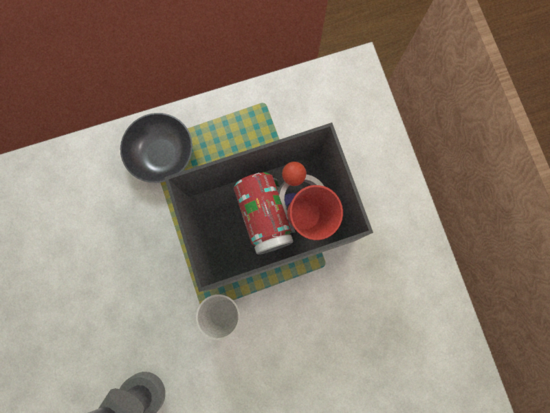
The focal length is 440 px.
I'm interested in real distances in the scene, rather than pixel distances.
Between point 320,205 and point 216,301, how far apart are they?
0.279 m

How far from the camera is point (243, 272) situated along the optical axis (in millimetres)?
873

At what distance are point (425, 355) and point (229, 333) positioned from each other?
38.6 centimetres

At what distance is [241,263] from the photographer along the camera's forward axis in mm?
876

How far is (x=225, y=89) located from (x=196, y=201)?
249 millimetres

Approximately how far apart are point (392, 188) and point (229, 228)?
0.347 metres

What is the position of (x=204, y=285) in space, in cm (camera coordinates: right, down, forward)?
(-12.0, 13.4, 74.0)

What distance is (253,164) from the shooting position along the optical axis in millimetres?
822

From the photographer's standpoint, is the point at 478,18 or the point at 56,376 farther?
the point at 56,376

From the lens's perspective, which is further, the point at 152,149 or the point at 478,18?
the point at 152,149

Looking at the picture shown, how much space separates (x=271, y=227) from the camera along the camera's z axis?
2.382ft

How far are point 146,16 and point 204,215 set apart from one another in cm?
51.9

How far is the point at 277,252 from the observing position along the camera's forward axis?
87.9 cm

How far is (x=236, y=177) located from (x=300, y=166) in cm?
16.4

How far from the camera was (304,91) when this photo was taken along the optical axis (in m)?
0.936

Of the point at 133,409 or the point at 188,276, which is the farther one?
the point at 188,276

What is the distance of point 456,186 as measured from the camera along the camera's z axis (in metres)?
1.034

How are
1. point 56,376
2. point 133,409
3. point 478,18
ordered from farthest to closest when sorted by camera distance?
point 56,376, point 478,18, point 133,409

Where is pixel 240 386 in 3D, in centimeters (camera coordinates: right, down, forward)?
(-6.6, 34.7, 84.2)

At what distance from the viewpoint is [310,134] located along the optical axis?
0.754 m

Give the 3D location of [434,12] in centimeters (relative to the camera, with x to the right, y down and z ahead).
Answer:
(32.6, -39.8, 89.3)

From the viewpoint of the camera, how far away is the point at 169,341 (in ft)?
2.809

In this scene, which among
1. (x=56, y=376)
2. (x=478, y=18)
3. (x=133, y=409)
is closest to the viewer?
(x=133, y=409)
